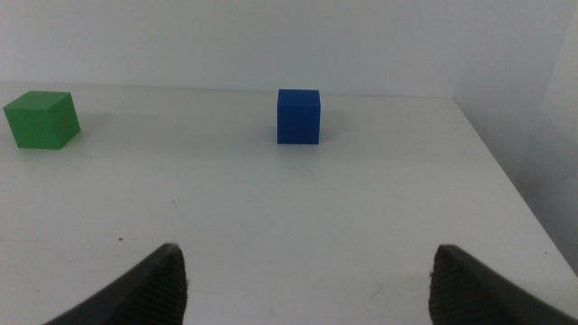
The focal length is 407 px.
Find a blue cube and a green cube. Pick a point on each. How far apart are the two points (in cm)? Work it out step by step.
Blue cube: at (298, 116), depth ~ 47.3 cm
Green cube: at (41, 118), depth ~ 45.6 cm
Offset across the image ~ 28.6 cm
Depth offset = 47.3 - 45.6 = 1.7 cm
Straight-line distance = sqrt(offset across the image**2 + depth offset**2) = sqrt(28.6**2 + 1.7**2) = 28.7 cm
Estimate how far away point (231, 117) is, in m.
0.56
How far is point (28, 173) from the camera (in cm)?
43.4
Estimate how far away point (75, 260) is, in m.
0.33
